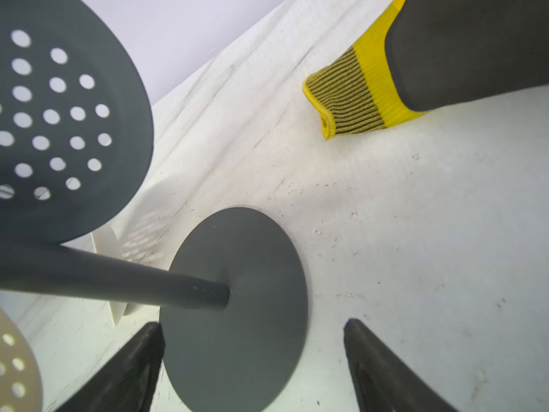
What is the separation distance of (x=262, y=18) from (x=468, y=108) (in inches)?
10.77

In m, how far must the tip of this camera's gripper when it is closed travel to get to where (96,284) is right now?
0.073

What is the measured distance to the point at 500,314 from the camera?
11.4 cm

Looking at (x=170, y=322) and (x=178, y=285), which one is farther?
(x=170, y=322)

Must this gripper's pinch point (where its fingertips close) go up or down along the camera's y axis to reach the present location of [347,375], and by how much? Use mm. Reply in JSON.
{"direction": "down", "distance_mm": 35}

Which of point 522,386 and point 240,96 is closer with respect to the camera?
point 522,386

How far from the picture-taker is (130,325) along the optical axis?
0.222 metres

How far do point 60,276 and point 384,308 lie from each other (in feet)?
0.511

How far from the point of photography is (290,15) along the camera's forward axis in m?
0.269

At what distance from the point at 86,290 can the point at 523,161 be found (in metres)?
0.217

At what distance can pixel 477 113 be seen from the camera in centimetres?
14.5

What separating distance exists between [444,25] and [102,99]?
19.1cm

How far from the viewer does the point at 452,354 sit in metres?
0.116

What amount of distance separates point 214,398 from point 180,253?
0.368ft

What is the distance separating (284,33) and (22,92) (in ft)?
0.837

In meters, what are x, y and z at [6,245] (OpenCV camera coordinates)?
(-0.097, 0.013, 0.073)

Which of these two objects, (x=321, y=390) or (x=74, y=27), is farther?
(x=321, y=390)

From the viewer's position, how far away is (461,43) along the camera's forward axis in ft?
0.453

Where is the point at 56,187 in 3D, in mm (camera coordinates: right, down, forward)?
(-98, -8, 94)

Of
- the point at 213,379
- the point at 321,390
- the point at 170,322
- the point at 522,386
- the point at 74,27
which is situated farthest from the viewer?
the point at 170,322

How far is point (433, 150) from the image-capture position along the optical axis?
0.488 feet

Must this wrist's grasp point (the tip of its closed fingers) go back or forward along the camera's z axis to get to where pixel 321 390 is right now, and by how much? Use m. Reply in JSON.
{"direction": "forward", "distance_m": 0.037}

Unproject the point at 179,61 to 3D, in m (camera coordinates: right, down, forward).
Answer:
(-0.148, -0.210, 0.341)

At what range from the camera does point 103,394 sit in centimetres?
5.7

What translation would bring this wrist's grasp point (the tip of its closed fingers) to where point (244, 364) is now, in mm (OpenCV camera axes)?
(-10, 48, 57)

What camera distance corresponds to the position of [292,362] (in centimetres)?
14.0

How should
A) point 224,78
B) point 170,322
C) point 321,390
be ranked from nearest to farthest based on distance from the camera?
point 321,390 < point 170,322 < point 224,78
